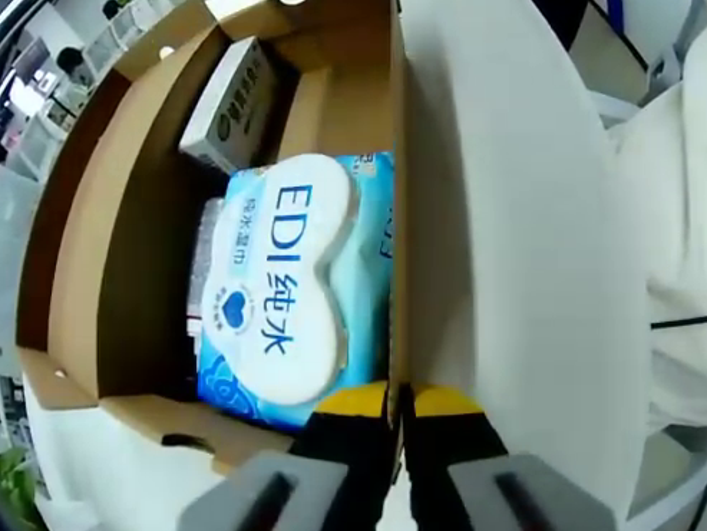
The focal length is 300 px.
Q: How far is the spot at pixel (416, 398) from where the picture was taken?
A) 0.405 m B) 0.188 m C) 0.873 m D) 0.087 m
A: D
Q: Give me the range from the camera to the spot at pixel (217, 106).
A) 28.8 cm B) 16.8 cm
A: B
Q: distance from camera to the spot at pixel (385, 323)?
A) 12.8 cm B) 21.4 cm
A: A
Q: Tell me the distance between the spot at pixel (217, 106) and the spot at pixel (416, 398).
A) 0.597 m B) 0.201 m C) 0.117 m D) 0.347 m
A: B
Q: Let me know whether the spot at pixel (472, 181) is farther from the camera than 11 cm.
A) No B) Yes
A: B
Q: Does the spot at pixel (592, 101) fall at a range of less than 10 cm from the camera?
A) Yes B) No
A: B
